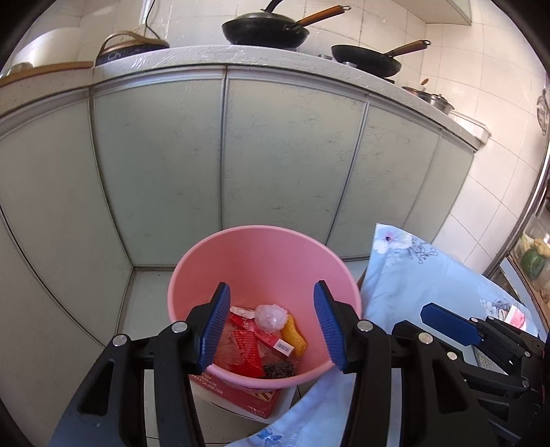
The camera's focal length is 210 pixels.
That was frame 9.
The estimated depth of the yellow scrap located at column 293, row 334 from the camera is 362 millimeters.
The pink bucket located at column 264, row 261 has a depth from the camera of 347 millimeters.
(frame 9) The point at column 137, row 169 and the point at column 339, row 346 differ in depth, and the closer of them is the point at column 339, row 346.
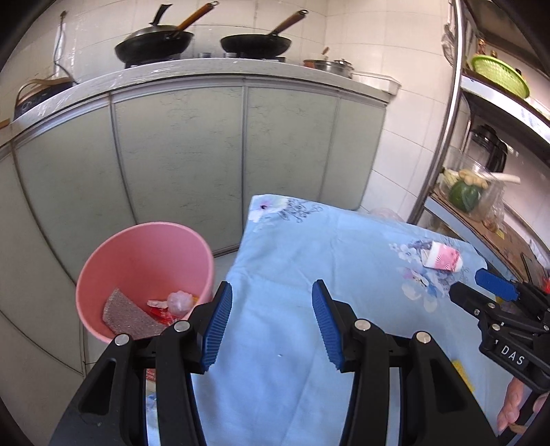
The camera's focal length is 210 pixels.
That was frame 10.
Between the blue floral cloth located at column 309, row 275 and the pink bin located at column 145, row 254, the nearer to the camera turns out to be the blue floral cloth.
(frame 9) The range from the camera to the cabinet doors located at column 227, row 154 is 530 millimeters.
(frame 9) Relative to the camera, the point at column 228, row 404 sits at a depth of 301 millimeters.
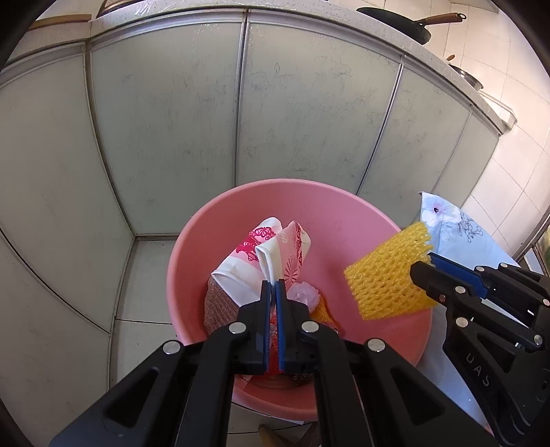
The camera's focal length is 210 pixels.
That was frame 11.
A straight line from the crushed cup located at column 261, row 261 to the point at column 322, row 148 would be 495 millimeters long.
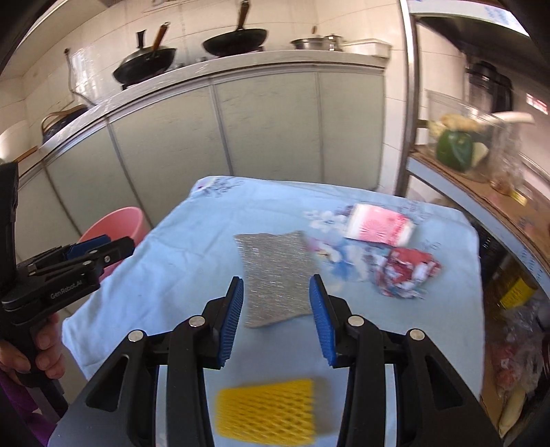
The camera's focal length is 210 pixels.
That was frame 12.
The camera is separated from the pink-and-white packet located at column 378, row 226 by 247 millimeters.
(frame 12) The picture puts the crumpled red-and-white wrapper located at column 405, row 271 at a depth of 182 millimeters.
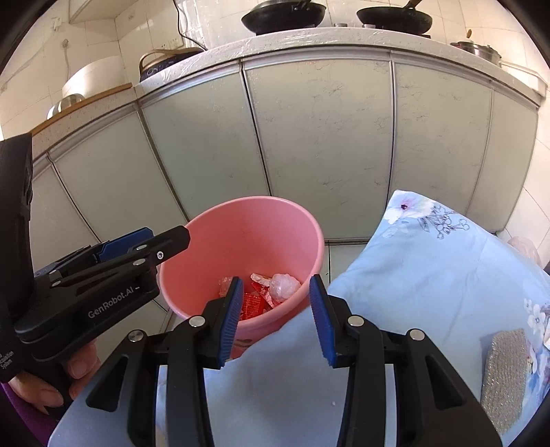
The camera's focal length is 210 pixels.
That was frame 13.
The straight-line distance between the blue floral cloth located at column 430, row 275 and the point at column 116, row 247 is 319 millimeters.
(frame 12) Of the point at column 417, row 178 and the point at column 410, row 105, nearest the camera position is the point at column 410, row 105.
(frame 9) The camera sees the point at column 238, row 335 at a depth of 339 millimeters.
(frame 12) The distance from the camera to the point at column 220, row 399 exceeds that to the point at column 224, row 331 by 55 millimeters.
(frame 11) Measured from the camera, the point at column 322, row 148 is 529 millimeters away.
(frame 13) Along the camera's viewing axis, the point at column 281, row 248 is 387 millimeters out.
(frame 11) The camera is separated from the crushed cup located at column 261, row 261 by 124 millimeters.
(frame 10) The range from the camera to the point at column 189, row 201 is 670 millimeters.
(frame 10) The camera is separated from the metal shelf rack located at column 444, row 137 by 395 millimeters.
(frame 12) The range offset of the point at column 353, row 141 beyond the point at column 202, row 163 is 157 millimeters.
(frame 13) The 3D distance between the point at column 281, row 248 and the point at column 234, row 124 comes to 397 millimeters.
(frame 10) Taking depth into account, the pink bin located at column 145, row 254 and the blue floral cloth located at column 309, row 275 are 296 millimeters apart.
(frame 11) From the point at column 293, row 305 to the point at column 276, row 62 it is 472 millimeters.
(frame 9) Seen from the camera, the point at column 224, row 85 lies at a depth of 409 millimeters.
